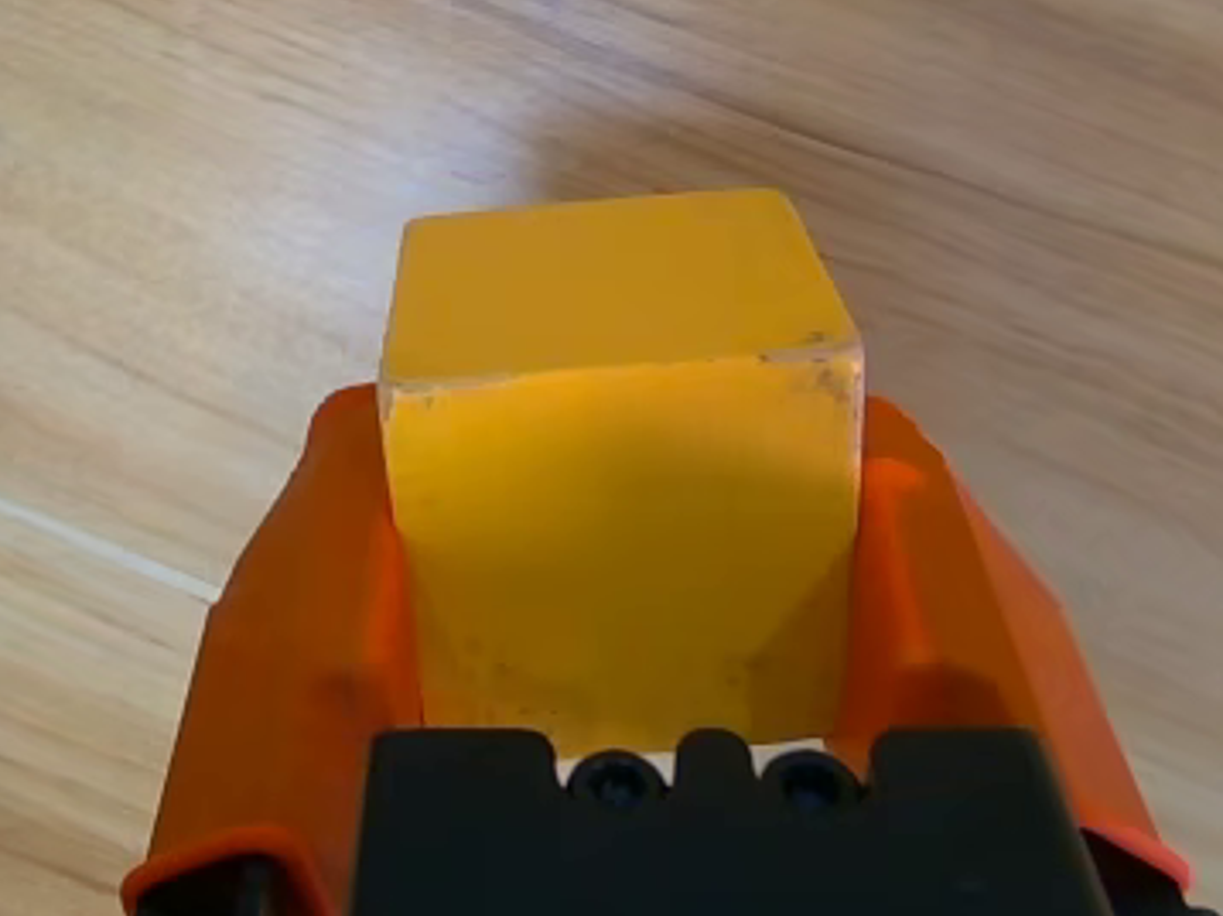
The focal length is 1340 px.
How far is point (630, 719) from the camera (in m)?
0.125
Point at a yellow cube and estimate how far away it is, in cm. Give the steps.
Position in the image: (623, 377)
Opposite edges: (391, 490), (858, 458)
Size in the image = sqrt((858 - 391)^2 + (490 - 458)^2) = 468 px
Real size: about 4.0 cm
Depth = focal length * real size / size in the image = 1340 * 4.0 / 468 = 11.5 cm
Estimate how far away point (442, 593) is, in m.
0.119
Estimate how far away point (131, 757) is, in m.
0.216
